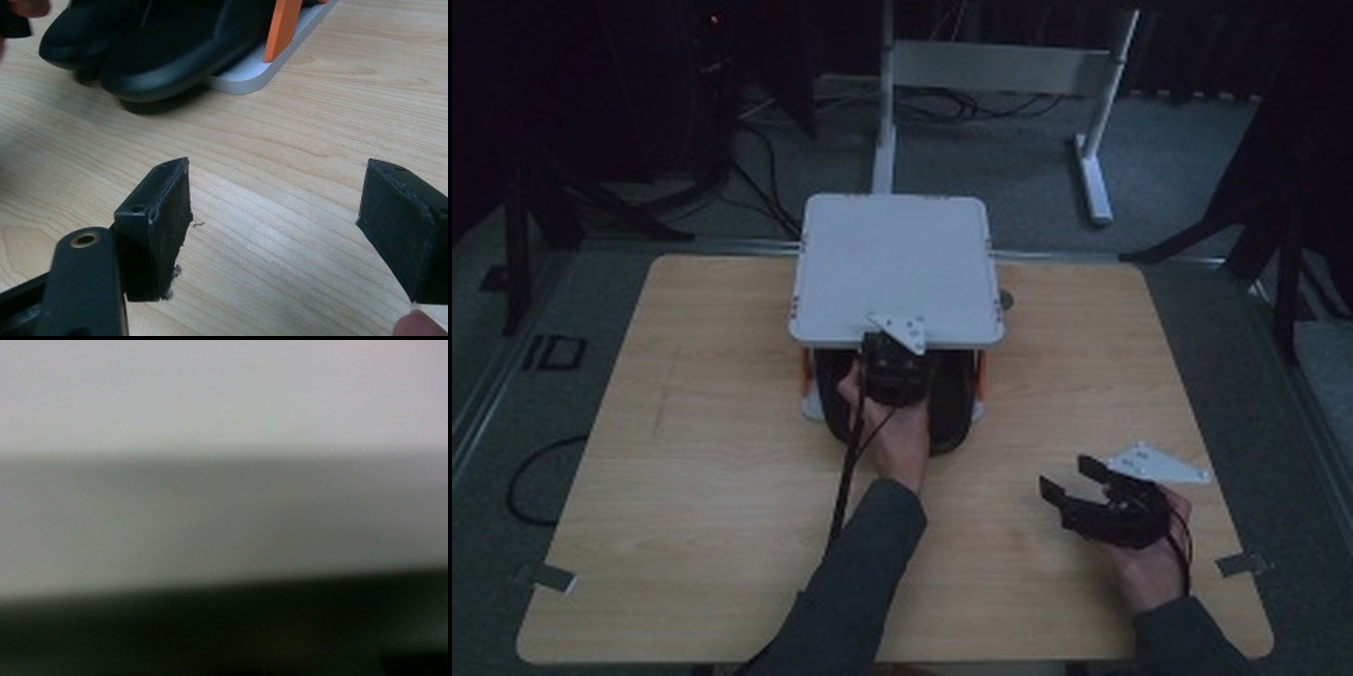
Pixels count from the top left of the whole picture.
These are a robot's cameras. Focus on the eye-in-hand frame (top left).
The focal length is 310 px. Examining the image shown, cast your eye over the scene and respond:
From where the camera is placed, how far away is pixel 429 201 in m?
0.068

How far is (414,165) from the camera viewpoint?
6.42 inches

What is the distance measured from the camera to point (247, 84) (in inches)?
8.87

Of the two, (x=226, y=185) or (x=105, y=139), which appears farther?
(x=105, y=139)

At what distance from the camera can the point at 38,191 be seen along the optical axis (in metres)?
0.202

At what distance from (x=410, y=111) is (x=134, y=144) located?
0.186 meters

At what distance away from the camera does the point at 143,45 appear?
9.10 inches

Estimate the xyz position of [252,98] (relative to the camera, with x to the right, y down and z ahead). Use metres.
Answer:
(0.022, -0.051, 0.225)

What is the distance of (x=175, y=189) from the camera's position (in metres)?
0.089

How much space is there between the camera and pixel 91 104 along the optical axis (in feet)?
0.838

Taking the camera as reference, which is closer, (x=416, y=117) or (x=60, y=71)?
(x=416, y=117)

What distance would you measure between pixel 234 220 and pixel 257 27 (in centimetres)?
14.7

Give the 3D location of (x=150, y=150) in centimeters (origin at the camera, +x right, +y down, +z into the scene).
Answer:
(-4.9, -1.2, 20.9)

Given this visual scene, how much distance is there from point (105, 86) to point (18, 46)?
0.201 m

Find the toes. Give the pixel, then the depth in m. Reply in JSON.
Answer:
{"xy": [160, 42], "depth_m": 0.226}

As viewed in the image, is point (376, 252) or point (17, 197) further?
point (17, 197)

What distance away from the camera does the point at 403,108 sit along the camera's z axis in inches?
7.58

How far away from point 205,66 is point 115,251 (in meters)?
0.170
